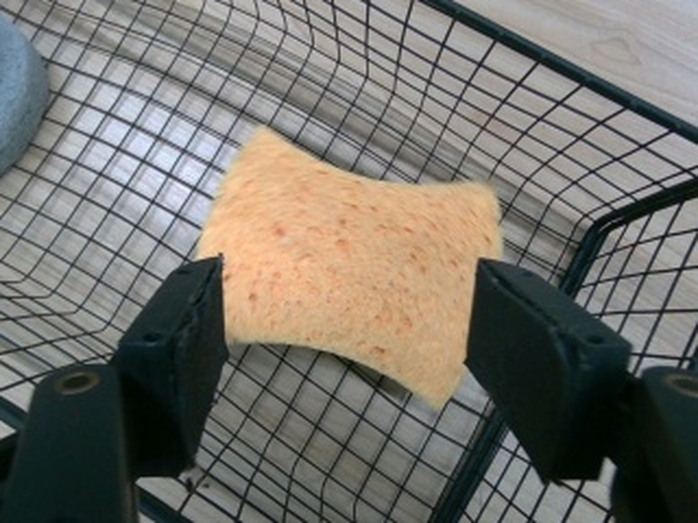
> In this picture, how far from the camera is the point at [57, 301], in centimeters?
18.0
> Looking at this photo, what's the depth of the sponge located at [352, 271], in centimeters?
16.9
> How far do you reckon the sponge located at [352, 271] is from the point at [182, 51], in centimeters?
12.6
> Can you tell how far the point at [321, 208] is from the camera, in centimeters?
17.3
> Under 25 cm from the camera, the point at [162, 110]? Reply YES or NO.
YES
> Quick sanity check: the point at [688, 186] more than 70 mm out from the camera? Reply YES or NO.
YES
